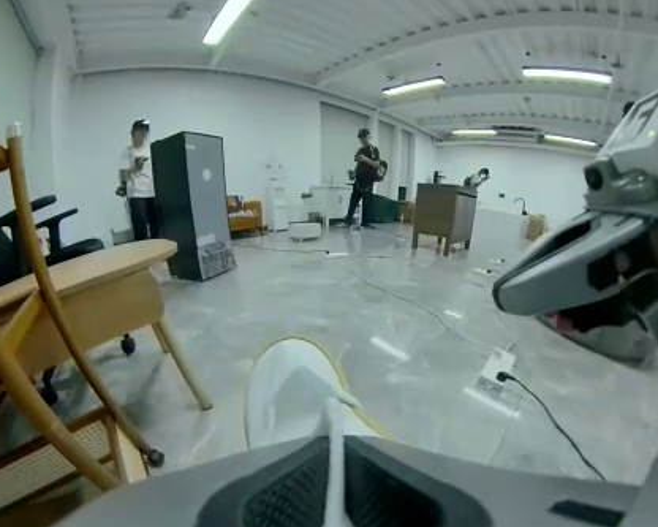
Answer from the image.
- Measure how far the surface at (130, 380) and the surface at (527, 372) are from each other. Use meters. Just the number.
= 1.506
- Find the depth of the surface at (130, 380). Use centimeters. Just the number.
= 66.1
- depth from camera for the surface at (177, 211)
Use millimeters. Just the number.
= 1599
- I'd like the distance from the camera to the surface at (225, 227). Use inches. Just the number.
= 74.3
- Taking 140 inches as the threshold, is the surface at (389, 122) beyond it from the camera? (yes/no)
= Yes.
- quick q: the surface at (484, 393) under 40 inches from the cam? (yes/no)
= Yes.
